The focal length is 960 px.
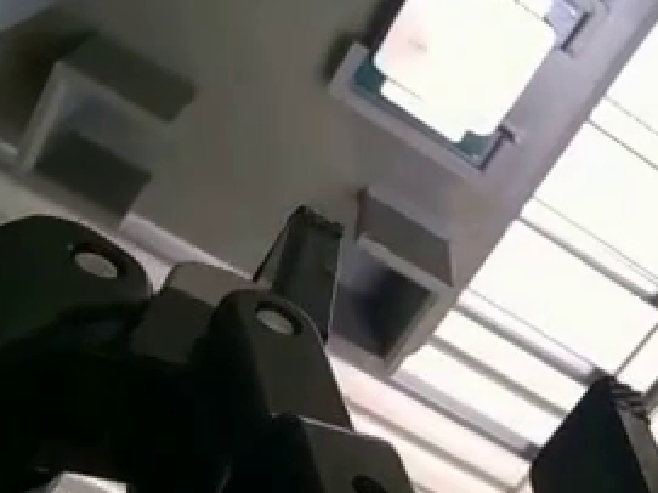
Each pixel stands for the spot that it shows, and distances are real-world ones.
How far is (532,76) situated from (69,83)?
0.133m

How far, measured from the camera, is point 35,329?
92 millimetres

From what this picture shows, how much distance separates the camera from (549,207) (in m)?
0.322

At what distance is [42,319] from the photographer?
3.72 inches

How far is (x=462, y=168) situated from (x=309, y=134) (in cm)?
4.9

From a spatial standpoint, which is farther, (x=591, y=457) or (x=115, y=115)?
(x=115, y=115)

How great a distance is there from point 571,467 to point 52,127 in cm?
18.8

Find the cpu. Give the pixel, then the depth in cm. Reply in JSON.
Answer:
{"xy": [452, 44], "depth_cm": 28.3}

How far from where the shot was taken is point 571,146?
12.35 inches

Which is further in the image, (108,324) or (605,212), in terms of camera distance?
(605,212)

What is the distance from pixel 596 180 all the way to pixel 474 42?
0.227ft

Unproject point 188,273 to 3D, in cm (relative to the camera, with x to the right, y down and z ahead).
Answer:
(-1.7, 0.4, 12.3)

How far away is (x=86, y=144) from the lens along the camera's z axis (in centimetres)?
31.2

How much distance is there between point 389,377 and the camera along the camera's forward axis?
13.85 inches

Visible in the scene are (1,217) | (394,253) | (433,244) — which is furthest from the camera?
(1,217)

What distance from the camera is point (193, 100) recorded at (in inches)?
12.18

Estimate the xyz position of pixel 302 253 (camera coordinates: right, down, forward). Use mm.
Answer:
(-3, 1, 135)

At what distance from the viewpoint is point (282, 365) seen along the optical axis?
0.333 feet
